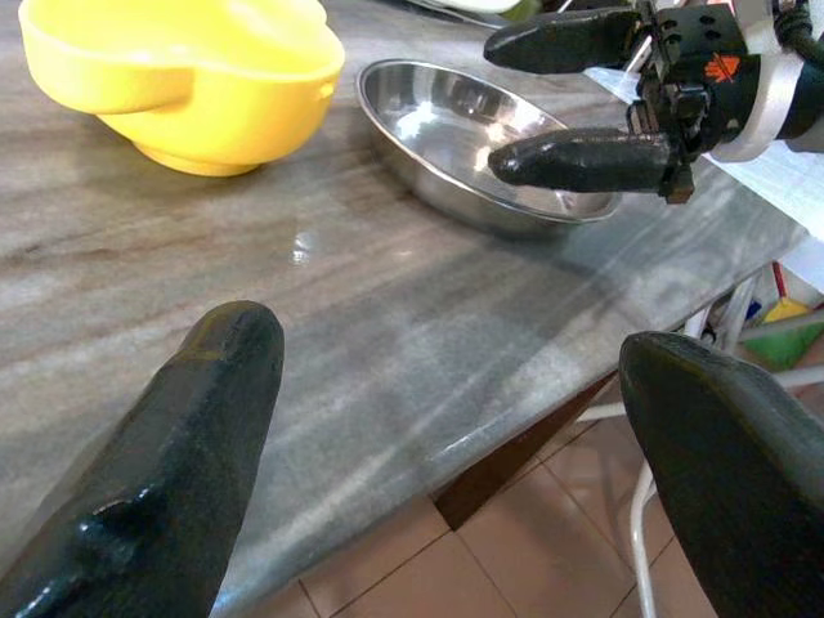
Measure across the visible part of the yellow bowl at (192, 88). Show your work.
Actual span ~ 9.5 cm
Edges: (41, 88), (334, 88)
Span in pixels = 334 - 41 = 293 px
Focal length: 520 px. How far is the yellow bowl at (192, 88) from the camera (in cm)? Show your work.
Distance from the camera = focal length * actual span / span in pixels = 520 * 9.5 / 293 = 16.9 cm
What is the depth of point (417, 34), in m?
0.470
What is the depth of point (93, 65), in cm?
14.9
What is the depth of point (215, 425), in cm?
6.8
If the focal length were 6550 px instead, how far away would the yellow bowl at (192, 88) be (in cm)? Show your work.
Distance from the camera = focal length * actual span / span in pixels = 6550 * 9.5 / 293 = 212.4 cm
